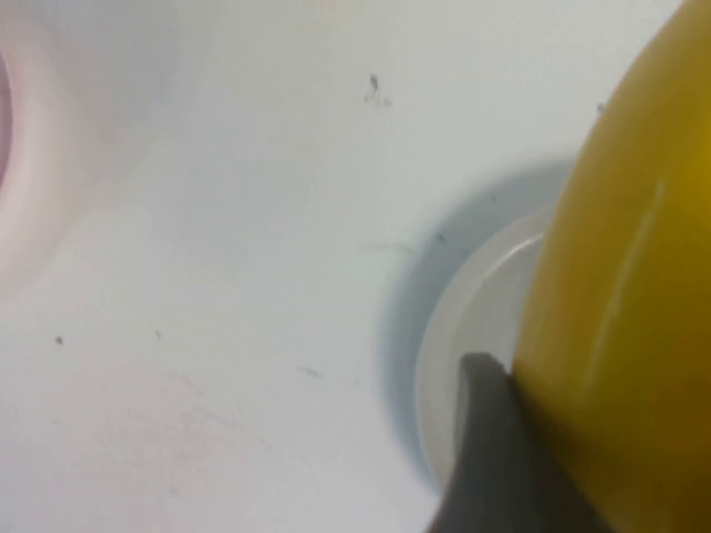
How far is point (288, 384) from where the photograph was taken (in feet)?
1.052

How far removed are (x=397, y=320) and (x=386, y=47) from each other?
13.0cm

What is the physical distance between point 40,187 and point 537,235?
234mm

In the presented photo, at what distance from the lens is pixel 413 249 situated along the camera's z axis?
317mm

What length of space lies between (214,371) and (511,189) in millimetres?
165

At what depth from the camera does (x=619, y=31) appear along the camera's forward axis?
1.048ft

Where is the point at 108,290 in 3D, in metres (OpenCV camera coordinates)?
(-0.117, 0.004, 0.324)

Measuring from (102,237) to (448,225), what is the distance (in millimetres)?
165

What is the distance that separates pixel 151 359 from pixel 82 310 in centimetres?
4.0

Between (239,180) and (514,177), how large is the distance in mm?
131

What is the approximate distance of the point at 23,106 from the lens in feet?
1.053

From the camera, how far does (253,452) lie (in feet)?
1.058

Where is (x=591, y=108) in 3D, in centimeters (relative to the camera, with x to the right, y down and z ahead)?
(11.2, -8.1, 31.9)

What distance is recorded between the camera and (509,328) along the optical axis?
0.316 metres

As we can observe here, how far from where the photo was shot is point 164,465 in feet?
1.064

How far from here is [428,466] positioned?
0.316 metres

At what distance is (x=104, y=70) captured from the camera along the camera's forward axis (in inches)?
12.80

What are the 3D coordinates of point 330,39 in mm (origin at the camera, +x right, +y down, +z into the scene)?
(-11, -116, 324)
